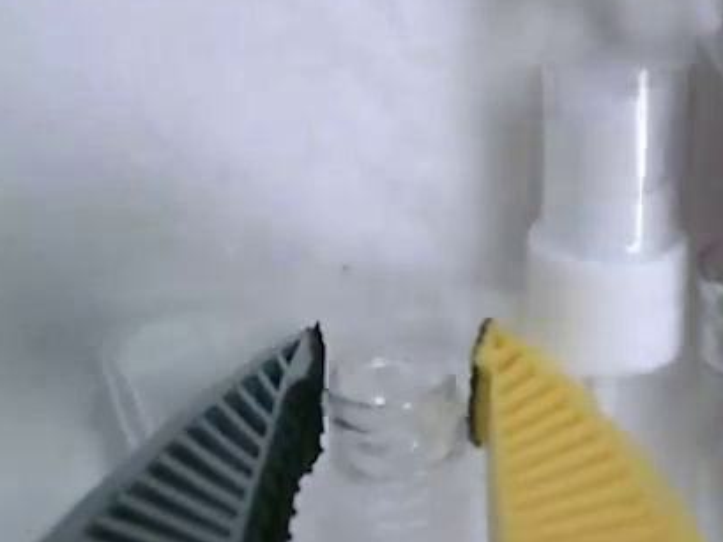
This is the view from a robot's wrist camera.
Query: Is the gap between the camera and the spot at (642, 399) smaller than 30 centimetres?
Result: yep
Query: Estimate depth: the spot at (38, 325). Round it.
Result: Around 15 centimetres.
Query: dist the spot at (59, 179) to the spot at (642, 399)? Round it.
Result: They're about 12 centimetres apart.
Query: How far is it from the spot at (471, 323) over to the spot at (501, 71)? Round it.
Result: It comes to 5 centimetres.
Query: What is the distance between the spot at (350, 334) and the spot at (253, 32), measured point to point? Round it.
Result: Around 6 centimetres.
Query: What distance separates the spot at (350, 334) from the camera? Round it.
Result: 15 centimetres, roughly.
